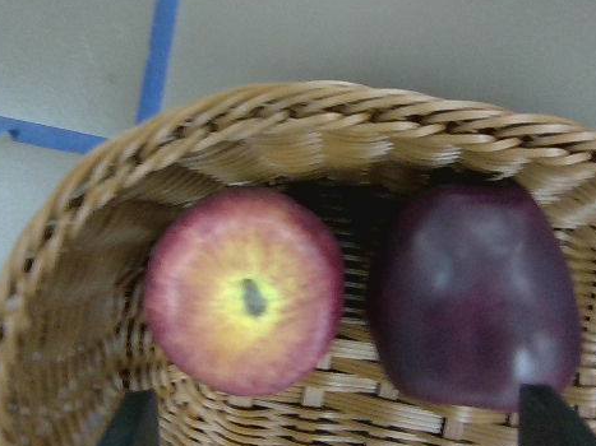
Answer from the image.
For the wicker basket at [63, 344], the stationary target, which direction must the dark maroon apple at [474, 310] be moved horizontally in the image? Left
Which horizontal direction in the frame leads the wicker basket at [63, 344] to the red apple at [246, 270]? Right
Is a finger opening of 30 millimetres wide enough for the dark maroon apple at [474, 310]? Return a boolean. False
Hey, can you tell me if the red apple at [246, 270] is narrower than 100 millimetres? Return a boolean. True
